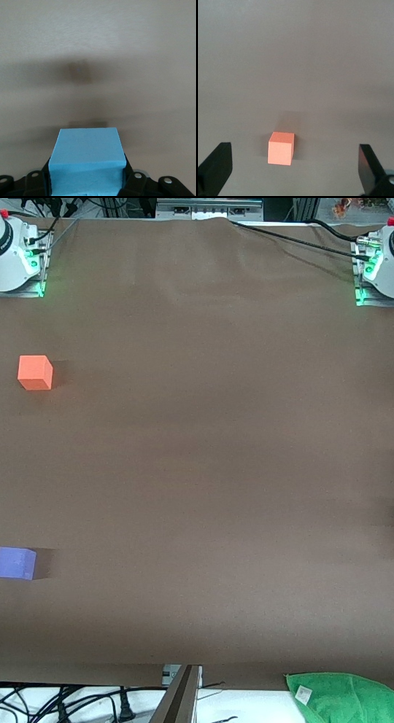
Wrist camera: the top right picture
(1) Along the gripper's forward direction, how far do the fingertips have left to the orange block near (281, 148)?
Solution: 37.4 cm
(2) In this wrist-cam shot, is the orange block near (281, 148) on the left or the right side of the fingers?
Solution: left
